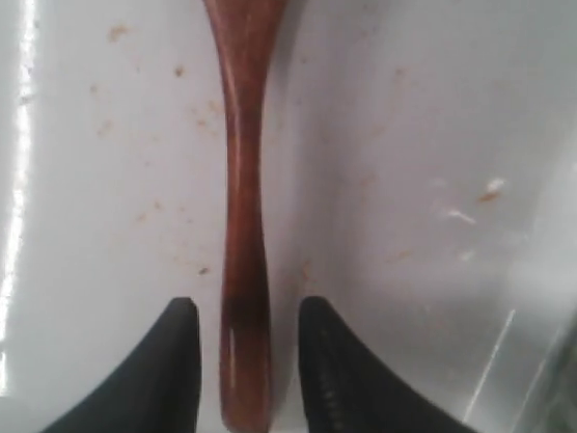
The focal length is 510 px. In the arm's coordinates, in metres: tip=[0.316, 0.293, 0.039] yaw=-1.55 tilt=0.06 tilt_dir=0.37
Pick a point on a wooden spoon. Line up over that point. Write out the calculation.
Wooden spoon: pixel (246, 22)
Going straight down, the gripper lands at: (241, 356)
Error right in the picture: about 0.000 m
Error up in the picture: about 0.074 m
Picture right, in the arm's axes = (cos(yaw), sin(yaw)) = (cos(-1.55), sin(-1.55)) = (0.021, -1.000)
Picture up, in the arm's axes = (-sin(yaw), cos(yaw)) = (1.000, 0.021)
Move = error right * picture right + error up * picture up = 0.000 * (0.021, -1.000) + 0.074 * (1.000, 0.021) = (0.074, 0.002) m
Target = tip + move = (0.316, 0.293) + (0.074, 0.002) = (0.390, 0.295) m
Length of the move = sqrt(0.074^2 + 0.002^2) = 0.074 m
Lined up already (within 0.02 m)? 0.074 >= 0.02, so no
